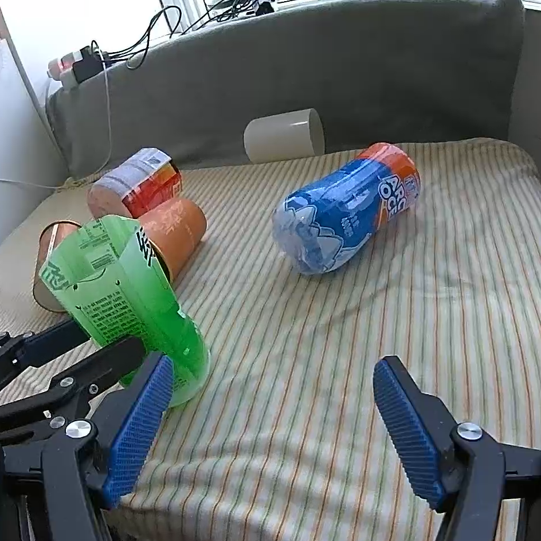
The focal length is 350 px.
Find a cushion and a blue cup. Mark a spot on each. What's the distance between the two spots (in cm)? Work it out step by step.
Cushion: at (440, 308), depth ≈ 21.8 cm
Blue cup: at (343, 211), depth ≈ 24.1 cm
Difference across the image ≈ 9.3 cm
Depth difference = 24.1 − 21.8 = 2.3 cm
Distance = √(difference across the image² + depth difference²) = √(9.3² + 2.3²) = 9.6 cm
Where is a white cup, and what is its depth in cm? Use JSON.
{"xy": [283, 134], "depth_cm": 43.0}
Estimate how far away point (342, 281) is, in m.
0.261
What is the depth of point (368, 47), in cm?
36.4
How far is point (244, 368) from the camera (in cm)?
22.6
